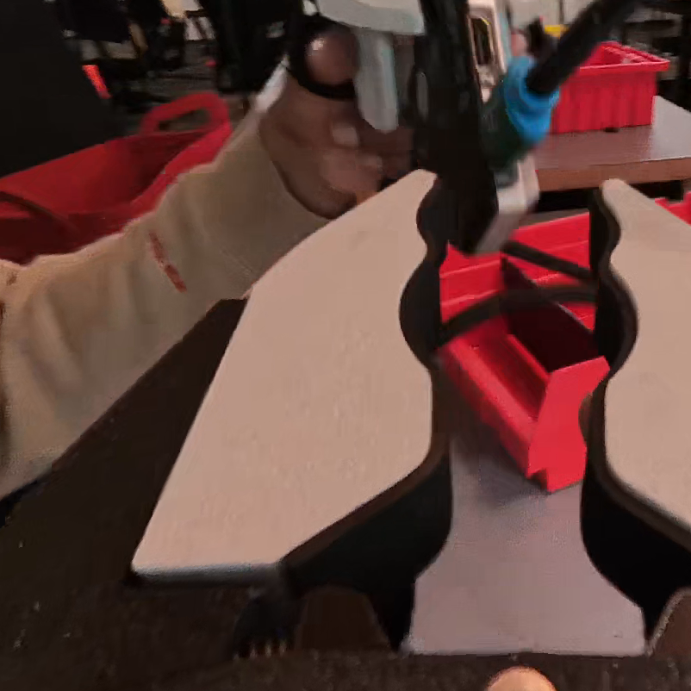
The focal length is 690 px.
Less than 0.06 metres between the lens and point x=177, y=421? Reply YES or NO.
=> NO
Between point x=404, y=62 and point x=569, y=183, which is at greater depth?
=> Point x=569, y=183
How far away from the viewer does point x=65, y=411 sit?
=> 0.436 metres
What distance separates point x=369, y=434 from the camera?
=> 0.079 metres
